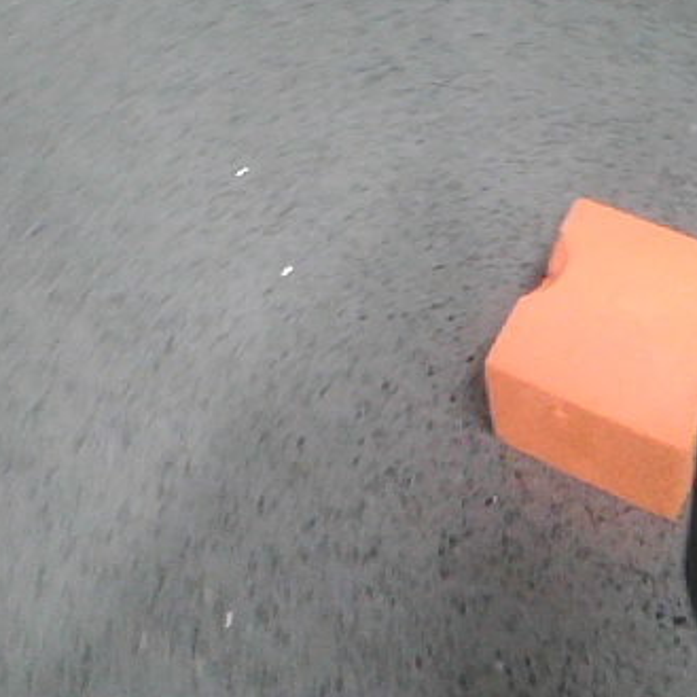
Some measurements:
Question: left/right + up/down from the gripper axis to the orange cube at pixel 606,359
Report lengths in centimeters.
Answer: right 7.7 centimeters, down 6.0 centimeters

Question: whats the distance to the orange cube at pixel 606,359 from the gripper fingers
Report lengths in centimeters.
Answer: 18.5 centimeters

